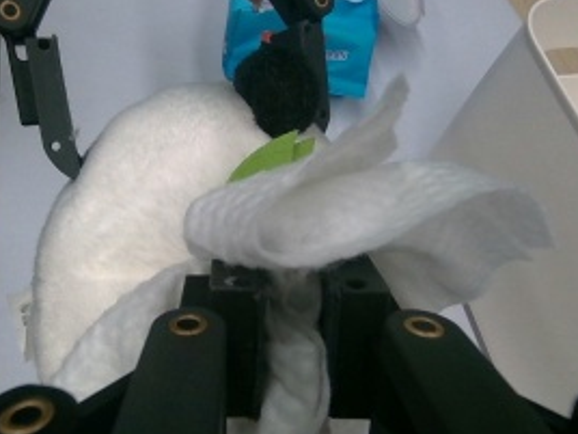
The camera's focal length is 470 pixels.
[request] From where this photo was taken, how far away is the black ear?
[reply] Approximately 6 inches
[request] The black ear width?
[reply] Approximately 1 inch
